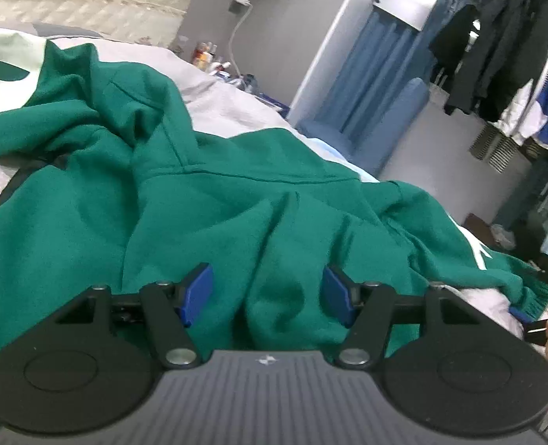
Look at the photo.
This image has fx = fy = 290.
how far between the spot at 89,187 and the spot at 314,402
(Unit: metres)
0.251m
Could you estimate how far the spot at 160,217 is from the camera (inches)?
8.0in
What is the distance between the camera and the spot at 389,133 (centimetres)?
133.1cm
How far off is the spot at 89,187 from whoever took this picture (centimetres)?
22.2cm
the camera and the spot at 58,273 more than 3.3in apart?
Yes
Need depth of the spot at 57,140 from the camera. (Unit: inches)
9.0in
